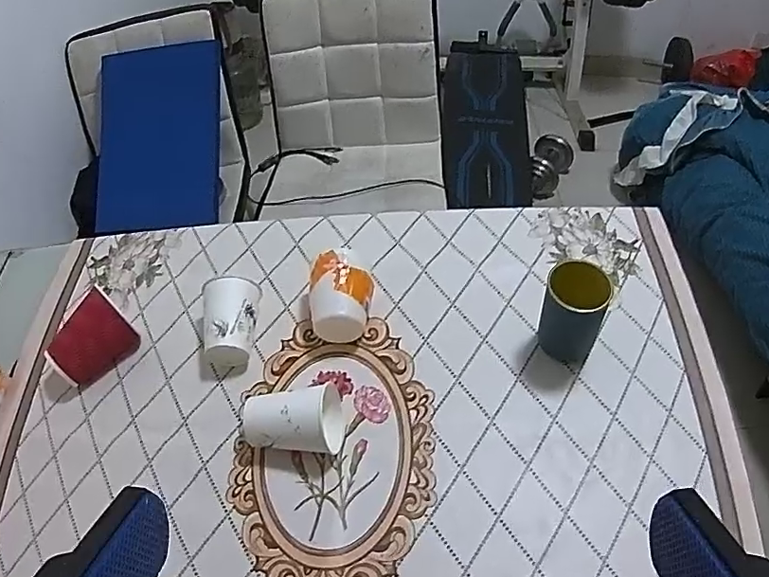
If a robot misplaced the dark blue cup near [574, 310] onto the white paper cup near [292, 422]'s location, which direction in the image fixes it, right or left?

right

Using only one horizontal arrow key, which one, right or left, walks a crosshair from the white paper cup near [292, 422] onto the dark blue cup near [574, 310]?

right

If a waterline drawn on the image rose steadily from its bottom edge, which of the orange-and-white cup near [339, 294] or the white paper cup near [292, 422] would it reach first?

the white paper cup

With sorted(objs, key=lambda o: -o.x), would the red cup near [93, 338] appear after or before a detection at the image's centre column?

after

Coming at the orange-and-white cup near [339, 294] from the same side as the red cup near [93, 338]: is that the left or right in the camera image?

left

